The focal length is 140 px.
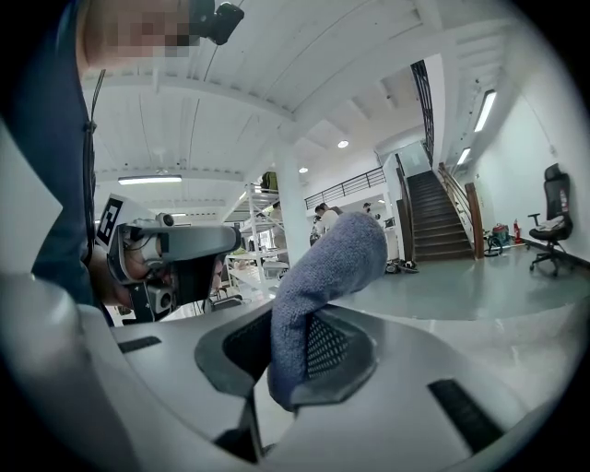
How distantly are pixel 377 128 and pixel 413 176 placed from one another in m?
3.043

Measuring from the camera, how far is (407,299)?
122.5 cm

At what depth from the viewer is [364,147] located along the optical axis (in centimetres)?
617.0

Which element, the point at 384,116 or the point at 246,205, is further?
the point at 384,116

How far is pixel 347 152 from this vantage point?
688.1 centimetres

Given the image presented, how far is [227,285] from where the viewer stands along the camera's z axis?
3228 millimetres

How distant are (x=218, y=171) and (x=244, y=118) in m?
1.523

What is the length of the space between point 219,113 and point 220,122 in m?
0.149

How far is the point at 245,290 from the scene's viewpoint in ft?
8.510

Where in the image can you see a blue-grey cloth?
(322, 277)

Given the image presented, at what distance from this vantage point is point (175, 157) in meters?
1.833

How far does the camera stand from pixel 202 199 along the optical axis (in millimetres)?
3931

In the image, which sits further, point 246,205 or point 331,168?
point 331,168

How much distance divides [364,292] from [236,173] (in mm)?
3444

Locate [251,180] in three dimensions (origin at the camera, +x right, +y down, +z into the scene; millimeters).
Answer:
(-915, -1152, 2795)

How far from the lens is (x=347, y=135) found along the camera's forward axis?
20.907 feet

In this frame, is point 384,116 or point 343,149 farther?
point 343,149

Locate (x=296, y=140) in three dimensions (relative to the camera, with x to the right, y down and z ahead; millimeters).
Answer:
(35, -1455, 1929)
